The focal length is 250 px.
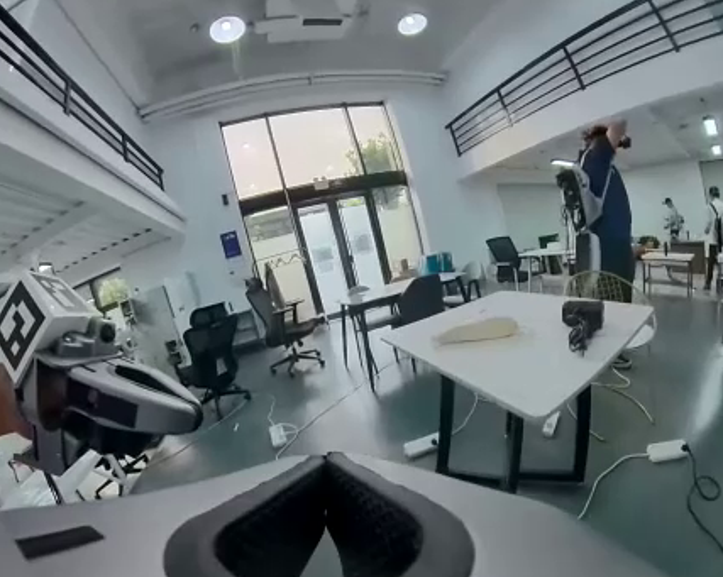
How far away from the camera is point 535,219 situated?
6.480 meters

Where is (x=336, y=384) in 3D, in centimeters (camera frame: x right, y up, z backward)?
(-23.3, -92.0, -232.2)

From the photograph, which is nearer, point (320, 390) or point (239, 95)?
point (320, 390)

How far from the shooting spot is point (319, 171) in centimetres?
503.2

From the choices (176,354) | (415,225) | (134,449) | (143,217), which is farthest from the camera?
(415,225)

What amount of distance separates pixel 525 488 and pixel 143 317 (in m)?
4.951

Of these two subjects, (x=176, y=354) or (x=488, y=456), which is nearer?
(x=488, y=456)

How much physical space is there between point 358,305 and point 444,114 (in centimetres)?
602.7

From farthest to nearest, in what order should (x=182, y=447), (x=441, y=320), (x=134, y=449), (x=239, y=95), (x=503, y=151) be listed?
(x=503, y=151)
(x=239, y=95)
(x=182, y=447)
(x=441, y=320)
(x=134, y=449)

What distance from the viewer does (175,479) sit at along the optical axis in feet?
3.859

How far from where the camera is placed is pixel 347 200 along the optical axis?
5300 mm

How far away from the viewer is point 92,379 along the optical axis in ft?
0.376

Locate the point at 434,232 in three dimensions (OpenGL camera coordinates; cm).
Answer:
(156.4, 121.2, -551.4)

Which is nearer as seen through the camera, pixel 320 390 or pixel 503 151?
pixel 320 390

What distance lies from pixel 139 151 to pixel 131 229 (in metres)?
1.267

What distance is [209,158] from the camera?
13.624 feet

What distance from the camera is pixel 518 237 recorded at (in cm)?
626.6

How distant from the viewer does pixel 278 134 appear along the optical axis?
476.6cm

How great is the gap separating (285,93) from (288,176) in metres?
1.766

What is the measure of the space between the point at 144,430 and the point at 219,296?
15.322ft

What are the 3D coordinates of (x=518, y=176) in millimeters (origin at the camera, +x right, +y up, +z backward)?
(4040, 2928, -6044)

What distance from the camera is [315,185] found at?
4.986m

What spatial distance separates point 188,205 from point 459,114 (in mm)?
5966
